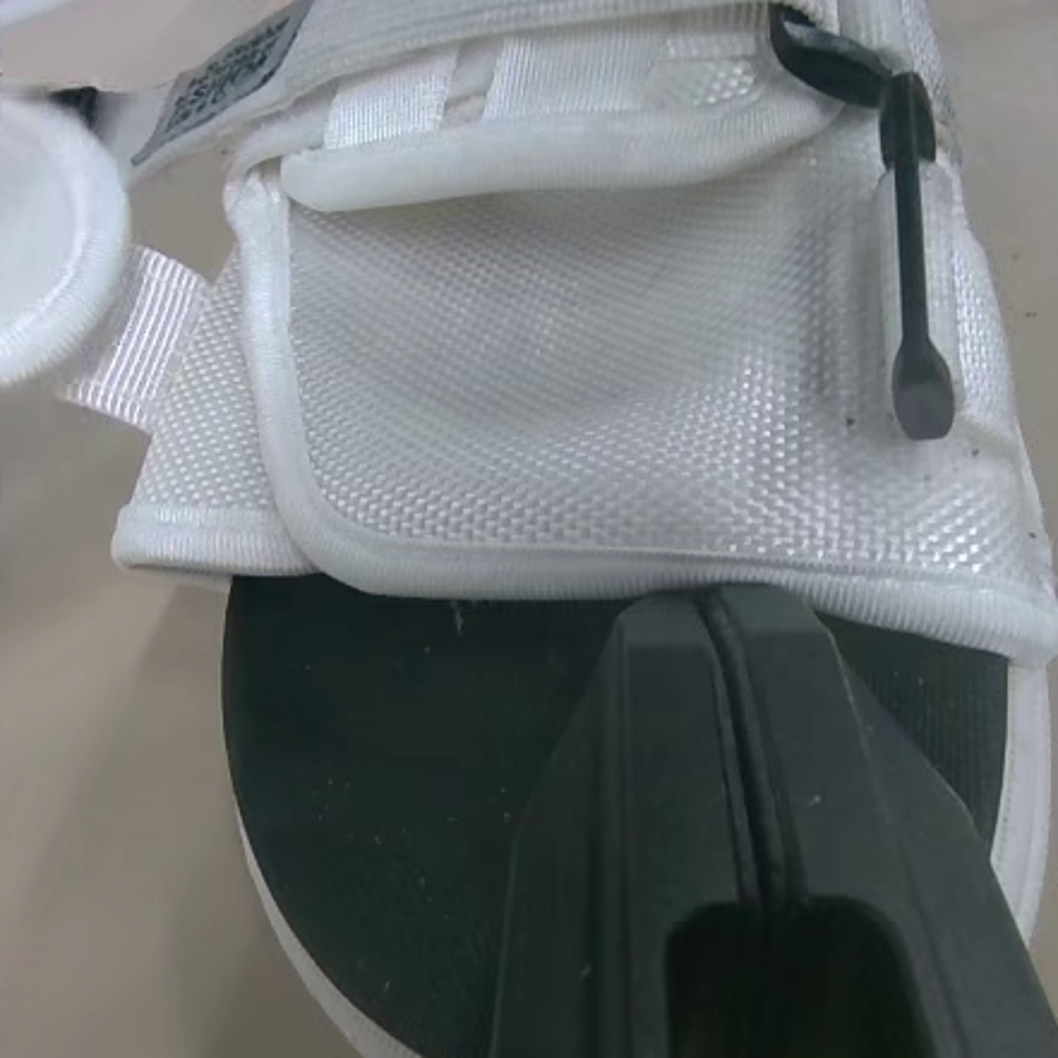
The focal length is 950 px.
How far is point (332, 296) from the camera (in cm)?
11.4
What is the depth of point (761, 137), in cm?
9.4
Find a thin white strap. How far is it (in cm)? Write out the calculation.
Location: (133, 353)
Edge pixels: (102, 413), (169, 259)
Size in pixels = sqrt((169 - 102)^2 + (413 - 259)^2) = 168 px
Actual size: about 2.0 cm
Distance = focal length * actual size / size in pixels = 950 * 2.0 / 168 = 11.3 cm
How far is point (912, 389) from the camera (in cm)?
8.8
